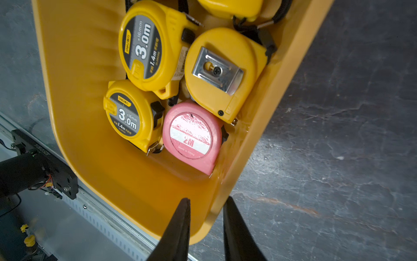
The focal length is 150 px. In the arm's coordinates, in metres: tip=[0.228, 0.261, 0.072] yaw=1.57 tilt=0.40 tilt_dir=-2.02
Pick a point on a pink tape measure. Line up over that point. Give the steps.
Pink tape measure: pixel (191, 135)
Spot straight below the gripper: (206, 210)
Gap right in the image ≈ -0.030 m
Gap up in the image ≈ 0.031 m
Image right, in the arm's axes = (cos(yaw), sin(yaw)) = (cos(1.57), sin(1.57)) = (0.001, 1.000)
Image up, in the arm's axes = (-sin(yaw), cos(yaw)) = (-1.000, 0.001)
Move = gap right · image right + gap up · image up = -0.030 · (0.001, 1.000) + 0.031 · (-1.000, 0.001) = (-0.031, -0.030) m
Target = tip + move = (0.228, 0.261) + (-0.031, -0.030) = (0.197, 0.231) m
Distance to move = √((-0.031)² + (-0.030)²) = 0.043 m
Lined up already (within 0.02 m)? 0.043 ≥ 0.02, so no
